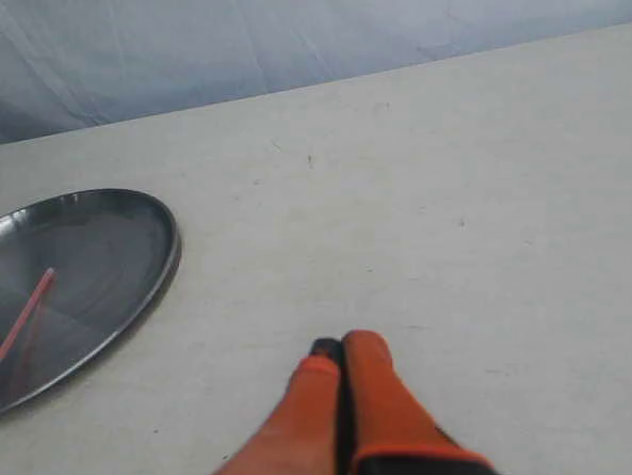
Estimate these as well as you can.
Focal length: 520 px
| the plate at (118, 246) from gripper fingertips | 37.9 cm |
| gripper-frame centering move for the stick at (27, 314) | left 23.6 cm; down 12.3 cm |
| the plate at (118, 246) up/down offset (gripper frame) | down 9.0 cm |
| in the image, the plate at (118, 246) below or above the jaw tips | above |
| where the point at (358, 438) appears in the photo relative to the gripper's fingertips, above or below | below |
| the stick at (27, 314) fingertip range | 37.2 cm |
